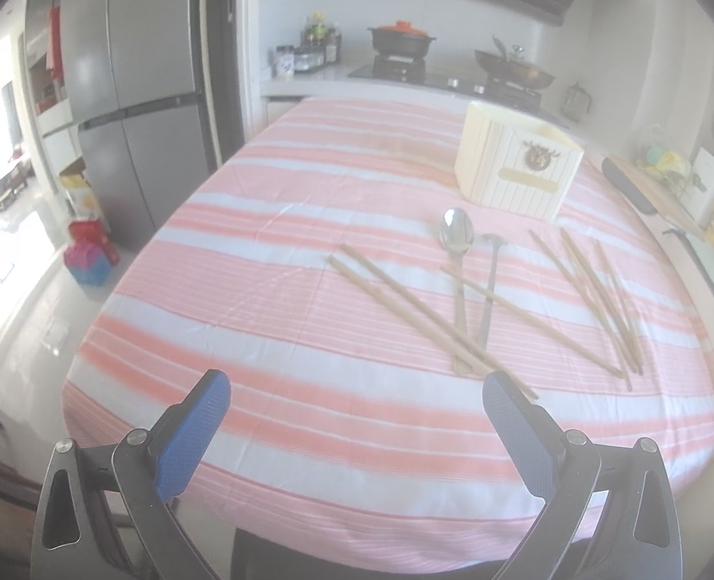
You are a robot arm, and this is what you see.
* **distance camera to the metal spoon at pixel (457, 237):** 31 cm
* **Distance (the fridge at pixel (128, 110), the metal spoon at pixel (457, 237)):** 121 cm
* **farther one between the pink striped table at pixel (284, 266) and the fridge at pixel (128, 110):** the fridge
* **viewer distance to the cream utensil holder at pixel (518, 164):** 33 cm
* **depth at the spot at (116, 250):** 130 cm
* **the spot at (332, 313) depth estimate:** 25 cm
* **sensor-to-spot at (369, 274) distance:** 28 cm
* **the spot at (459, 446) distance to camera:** 18 cm
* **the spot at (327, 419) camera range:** 19 cm
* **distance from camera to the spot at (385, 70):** 83 cm
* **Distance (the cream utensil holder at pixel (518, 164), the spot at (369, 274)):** 25 cm
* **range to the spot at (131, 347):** 21 cm
